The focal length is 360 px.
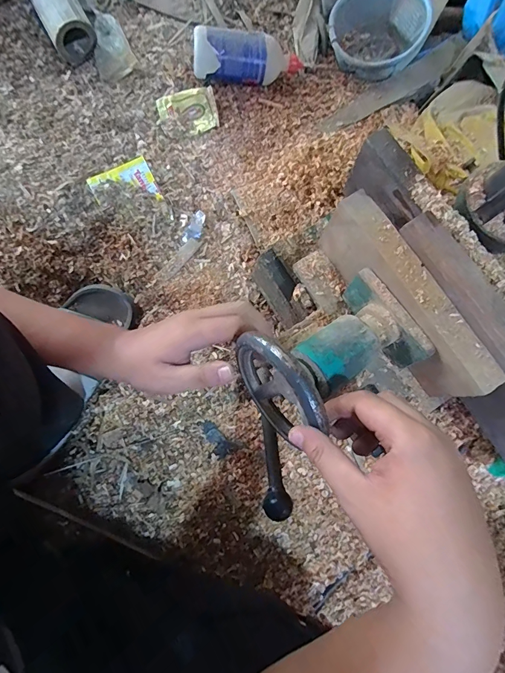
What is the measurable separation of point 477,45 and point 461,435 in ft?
2.177

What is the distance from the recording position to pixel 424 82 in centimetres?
64.9

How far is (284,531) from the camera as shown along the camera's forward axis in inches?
20.37

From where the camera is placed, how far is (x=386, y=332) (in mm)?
341

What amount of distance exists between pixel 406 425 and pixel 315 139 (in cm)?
46.1

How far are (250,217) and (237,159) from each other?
0.132 metres

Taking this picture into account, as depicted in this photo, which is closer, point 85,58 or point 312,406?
point 312,406

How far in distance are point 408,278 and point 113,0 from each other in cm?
83.2

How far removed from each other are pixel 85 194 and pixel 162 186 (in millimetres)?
128

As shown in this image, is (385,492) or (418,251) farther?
(418,251)

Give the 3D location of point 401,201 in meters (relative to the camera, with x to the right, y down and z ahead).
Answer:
(0.144, -0.131, 0.347)

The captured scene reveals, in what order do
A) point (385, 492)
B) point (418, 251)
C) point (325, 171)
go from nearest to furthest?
point (385, 492) → point (418, 251) → point (325, 171)

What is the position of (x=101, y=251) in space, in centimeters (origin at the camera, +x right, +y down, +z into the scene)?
(-24.9, -14.1, 59.0)

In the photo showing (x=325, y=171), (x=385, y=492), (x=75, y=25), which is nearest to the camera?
(x=385, y=492)

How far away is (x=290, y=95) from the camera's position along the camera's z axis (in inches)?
26.31

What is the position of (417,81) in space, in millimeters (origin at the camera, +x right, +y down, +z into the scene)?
(301, -466, 655)

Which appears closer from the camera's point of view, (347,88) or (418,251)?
(418,251)

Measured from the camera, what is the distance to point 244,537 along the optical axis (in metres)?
0.510

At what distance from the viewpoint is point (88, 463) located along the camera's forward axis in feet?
1.651

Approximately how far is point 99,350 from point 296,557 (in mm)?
406

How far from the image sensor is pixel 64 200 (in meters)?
0.584

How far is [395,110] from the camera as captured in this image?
632mm

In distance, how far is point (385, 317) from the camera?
1.110ft
